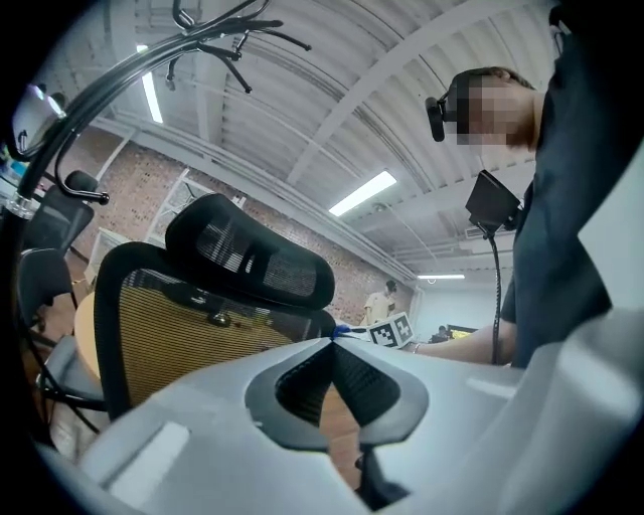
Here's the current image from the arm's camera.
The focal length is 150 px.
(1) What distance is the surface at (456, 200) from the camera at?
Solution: 1.54 m.
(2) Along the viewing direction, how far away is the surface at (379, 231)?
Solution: 3.12 m.
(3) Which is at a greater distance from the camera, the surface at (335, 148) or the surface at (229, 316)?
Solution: The surface at (335, 148).
